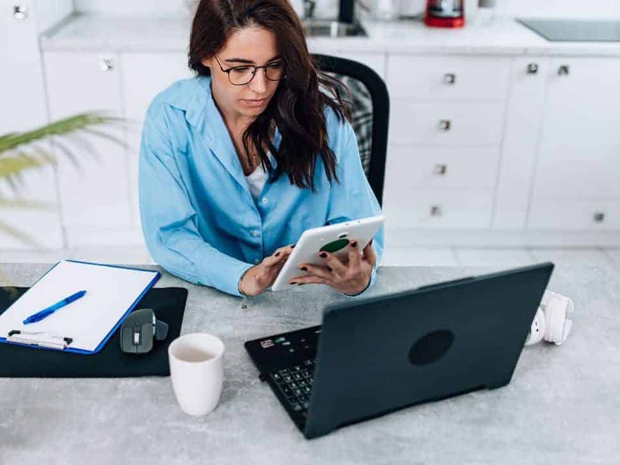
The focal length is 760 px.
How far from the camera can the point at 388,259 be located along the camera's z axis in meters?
3.15

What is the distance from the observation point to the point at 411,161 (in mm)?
3105

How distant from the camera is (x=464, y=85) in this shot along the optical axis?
117 inches

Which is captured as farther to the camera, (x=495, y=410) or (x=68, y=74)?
(x=68, y=74)

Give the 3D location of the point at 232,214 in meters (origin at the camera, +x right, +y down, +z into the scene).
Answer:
(-0.17, -0.04, 1.64)

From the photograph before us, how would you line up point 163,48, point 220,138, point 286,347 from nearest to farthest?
point 286,347
point 220,138
point 163,48

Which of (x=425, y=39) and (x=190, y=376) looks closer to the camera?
(x=190, y=376)

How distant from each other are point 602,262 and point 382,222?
227 cm

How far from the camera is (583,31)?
125 inches

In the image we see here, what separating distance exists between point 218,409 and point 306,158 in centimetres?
69

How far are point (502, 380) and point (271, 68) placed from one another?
2.36 feet

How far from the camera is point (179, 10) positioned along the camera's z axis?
3320 mm

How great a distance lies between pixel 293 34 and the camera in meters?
1.45

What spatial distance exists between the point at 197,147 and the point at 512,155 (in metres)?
1.85

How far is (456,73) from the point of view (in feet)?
9.66

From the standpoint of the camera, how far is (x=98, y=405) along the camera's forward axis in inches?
42.4

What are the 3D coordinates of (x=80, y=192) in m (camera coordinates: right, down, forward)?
(-0.93, -0.16, 3.07)

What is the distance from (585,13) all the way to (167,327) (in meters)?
2.91

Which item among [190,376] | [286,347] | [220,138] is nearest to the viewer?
[190,376]

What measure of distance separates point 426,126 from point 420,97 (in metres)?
0.12

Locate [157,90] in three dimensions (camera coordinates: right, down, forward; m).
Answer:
(-0.58, -0.54, 2.90)

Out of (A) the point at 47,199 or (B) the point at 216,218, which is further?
(A) the point at 47,199

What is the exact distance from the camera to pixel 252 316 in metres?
1.32
